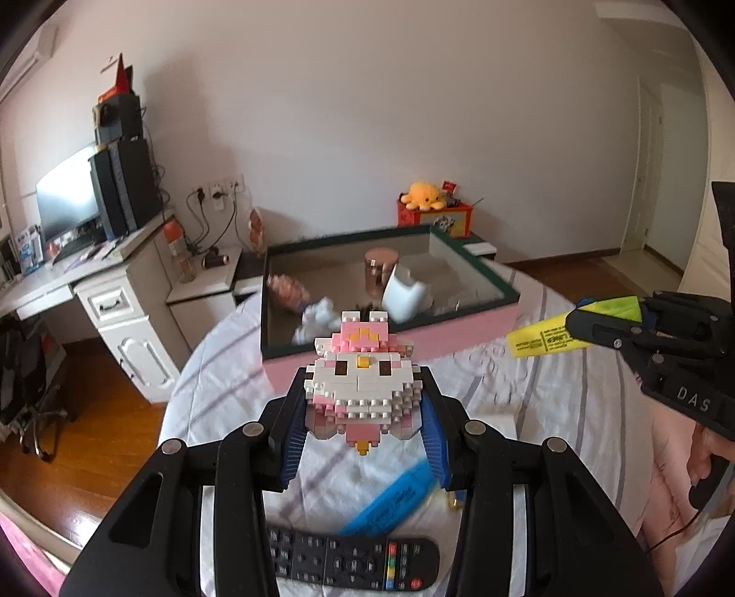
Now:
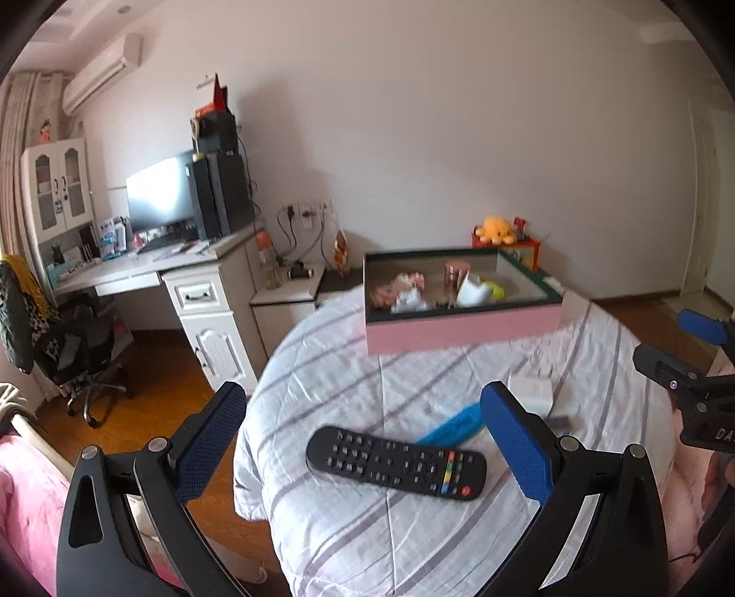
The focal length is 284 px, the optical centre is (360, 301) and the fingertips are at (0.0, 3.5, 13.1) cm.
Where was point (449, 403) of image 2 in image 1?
[383, 463]
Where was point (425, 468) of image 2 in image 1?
[361, 566]
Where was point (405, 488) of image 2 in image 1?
[342, 586]
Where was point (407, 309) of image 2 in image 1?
[316, 330]
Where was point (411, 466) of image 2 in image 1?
[343, 565]
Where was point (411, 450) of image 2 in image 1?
[340, 546]
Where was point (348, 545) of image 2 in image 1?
out of view
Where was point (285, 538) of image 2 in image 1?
out of view
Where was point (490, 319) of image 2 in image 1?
[429, 335]
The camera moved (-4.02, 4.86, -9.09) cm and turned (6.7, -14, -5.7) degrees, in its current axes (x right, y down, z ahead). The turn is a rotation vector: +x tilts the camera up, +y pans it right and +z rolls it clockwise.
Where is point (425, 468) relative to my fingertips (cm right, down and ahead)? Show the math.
Match in image 1: (361, 566)
Lens distortion: too large to triangulate
Depth ≈ 18.8 cm
Right of the camera ≈ 5.0 cm
Down from the camera ≈ 12.9 cm
Offset = (right, down, depth) − fingertips = (5.0, 12.9, 18.8) − (0.0, 3.5, 13.1) = (5.0, 9.4, 5.7) cm
Between the fingers? no
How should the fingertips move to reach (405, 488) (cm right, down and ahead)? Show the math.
Match in image 1: (342, 586)
Lens distortion: too large to triangulate
Depth ≈ 17.9 cm
Right of the camera ≈ 3.4 cm
Down from the camera ≈ 14.2 cm
Offset = (right, down, depth) − fingertips = (3.4, 14.2, 17.9) − (0.0, 3.5, 13.1) = (3.4, 10.7, 4.8) cm
Between the fingers? no
